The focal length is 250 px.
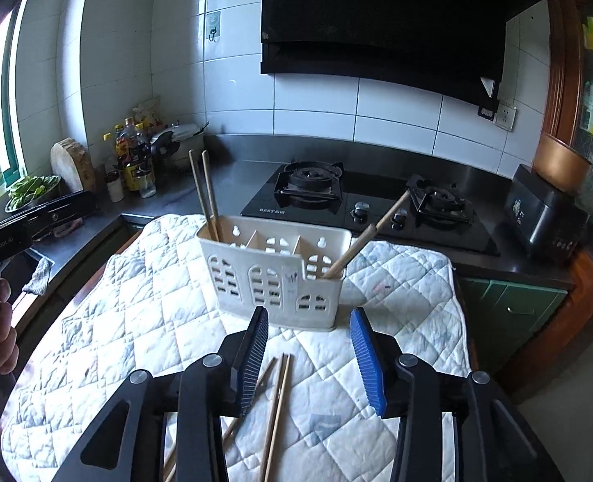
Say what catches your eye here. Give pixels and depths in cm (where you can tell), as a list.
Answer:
- black appliance [545, 221]
- pot [185, 147]
- quilted white cloth [115, 332]: 33.1 cm
- white slotted utensil holder [275, 274]: 30.6 cm
- black gas hob [369, 213]: 70.0 cm

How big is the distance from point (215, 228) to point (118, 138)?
841 millimetres

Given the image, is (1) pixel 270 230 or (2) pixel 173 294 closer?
(1) pixel 270 230

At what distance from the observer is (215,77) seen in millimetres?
892

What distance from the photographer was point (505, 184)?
2.642ft

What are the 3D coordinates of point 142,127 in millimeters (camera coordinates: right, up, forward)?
(-620, 459, 800)

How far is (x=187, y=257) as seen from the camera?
0.497 m

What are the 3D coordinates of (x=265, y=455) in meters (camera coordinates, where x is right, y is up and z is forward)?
(-0.038, -0.241, 0.208)

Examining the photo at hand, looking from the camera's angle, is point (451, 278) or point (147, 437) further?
point (451, 278)

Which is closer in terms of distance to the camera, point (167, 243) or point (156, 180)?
point (167, 243)

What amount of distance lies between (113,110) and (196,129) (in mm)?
422

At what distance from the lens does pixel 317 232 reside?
33.3 centimetres

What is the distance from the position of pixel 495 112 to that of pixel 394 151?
1.619 feet

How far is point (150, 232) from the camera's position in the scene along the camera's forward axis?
56.8cm

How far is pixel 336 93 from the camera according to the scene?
0.846 metres

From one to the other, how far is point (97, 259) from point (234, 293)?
2.013ft

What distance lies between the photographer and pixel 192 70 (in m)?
0.883

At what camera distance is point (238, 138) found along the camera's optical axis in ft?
3.327
